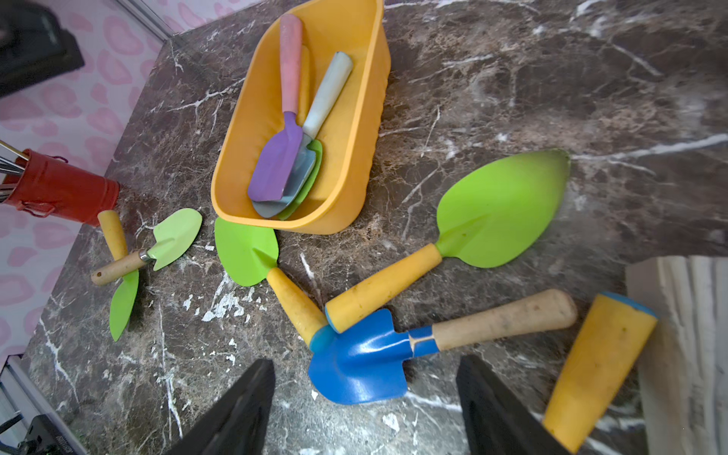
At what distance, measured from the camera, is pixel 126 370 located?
13.53 inches

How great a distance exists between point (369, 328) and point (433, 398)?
0.219ft

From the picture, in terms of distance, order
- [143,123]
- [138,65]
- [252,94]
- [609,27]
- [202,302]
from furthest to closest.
[138,65] > [143,123] > [202,302] > [252,94] > [609,27]

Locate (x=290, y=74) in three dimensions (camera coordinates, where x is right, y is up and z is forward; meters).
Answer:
(-0.080, 0.164, 0.291)

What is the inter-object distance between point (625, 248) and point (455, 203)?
0.11 metres

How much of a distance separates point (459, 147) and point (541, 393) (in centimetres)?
18.7

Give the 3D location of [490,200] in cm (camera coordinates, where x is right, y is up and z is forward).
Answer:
(10.5, 2.1, 20.7)

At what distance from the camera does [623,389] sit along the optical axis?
0.15 meters

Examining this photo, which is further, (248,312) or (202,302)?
(202,302)

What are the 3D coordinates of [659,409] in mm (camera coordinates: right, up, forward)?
(162, -92, 138)

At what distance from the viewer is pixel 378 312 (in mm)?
219

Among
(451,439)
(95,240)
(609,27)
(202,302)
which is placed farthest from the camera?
(95,240)

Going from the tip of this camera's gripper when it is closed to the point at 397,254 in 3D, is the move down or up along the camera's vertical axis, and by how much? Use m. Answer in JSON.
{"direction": "up", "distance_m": 0.028}

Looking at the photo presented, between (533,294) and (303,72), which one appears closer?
(533,294)

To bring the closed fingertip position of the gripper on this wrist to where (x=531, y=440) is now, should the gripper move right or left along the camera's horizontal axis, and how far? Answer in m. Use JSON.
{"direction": "right", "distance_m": 0.040}

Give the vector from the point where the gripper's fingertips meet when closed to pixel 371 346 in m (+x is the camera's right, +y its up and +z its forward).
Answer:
(0.008, -0.040, 0.115)

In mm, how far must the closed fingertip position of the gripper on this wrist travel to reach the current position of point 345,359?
135

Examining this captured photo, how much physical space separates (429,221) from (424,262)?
4.2 cm

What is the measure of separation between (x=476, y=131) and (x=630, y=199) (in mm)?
119

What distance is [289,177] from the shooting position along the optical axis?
275 mm

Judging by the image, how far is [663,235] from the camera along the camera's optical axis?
16.5 cm

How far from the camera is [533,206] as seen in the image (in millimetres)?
190

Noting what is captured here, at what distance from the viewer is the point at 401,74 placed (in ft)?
0.95

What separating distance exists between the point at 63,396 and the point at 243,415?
55.8 centimetres

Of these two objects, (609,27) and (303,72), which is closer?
(609,27)

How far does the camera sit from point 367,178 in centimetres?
25.3

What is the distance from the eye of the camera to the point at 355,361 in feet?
0.70
